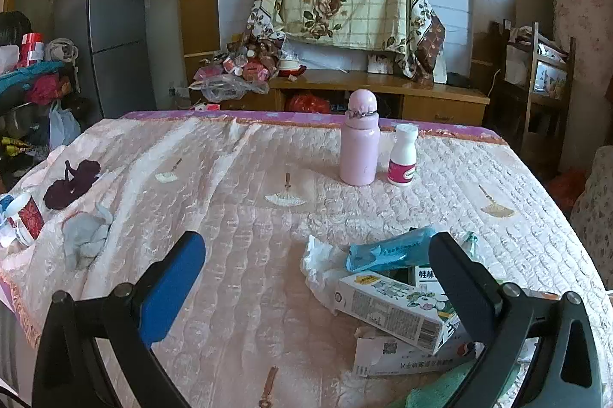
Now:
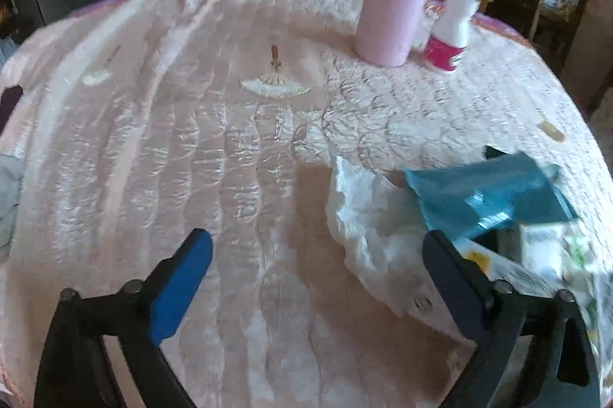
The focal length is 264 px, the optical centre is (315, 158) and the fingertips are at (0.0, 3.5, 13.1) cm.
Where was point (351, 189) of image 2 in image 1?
[316, 251]
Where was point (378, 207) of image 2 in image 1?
[330, 260]
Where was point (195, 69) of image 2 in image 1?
[237, 185]
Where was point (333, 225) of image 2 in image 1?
[301, 265]
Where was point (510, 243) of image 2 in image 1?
[411, 276]
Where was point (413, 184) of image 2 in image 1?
[352, 249]
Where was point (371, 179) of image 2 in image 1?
[330, 248]
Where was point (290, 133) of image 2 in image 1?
[289, 225]
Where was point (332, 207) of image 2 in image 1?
[303, 257]
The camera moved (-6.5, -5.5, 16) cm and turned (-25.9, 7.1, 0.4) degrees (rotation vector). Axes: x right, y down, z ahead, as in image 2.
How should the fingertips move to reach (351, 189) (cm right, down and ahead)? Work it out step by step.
Same point in image 1: (316, 251)
Lens distortion: small
With the camera's turn undone = (316, 251) rotated by (25.9, -7.1, -0.4) degrees = (284, 128)
Disparity in x = 284 − 351 = -67 px
Pixels from centre = 284 − 315 = -31 px
Depth = (focal length × move right − pixels from centre × move ahead) ÷ disparity = (264 × (-6.5) − (-31) × 16) ÷ (-67) = (-1716 − (-496)) ÷ (-67) = -1220 ÷ (-67) = 18.2 cm
Right of the camera = (x − centre x) × depth ÷ focal length = (351 − 315) × 18.2 ÷ 264 = 2.5 cm
Down from the camera = (y − centre y) × depth ÷ focal length = (189 − 158) × 18.2 ÷ 264 = 2.1 cm
From the fingertips = (right, down, depth) − fingertips = (2.5, 2.1, 18.2) − (0.0, 3.5, 13.1) = (2.5, -1.4, 5.1) cm
Between the fingers? no
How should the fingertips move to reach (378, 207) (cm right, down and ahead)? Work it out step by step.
Same point in image 1: (330, 260)
Lens distortion: small
With the camera's turn undone = (330, 260) rotated by (25.9, -7.1, -0.4) degrees = (297, 136)
Disparity in x = 297 − 378 = -81 px
Pixels from centre = 297 − 315 = -18 px
Depth = (focal length × move right − pixels from centre × move ahead) ÷ disparity = (264 × (-6.5) − (-18) × 16) ÷ (-81) = (-1716 − (-288)) ÷ (-81) = -1428 ÷ (-81) = 17.6 cm
Right of the camera ≈ 4.4 cm
Down from the camera ≈ 3.4 cm
From the fingertips = (right, down, depth) − fingertips = (4.4, 3.4, 17.6) − (0.0, 3.5, 13.1) = (4.4, -0.1, 4.5) cm
Between the fingers? no
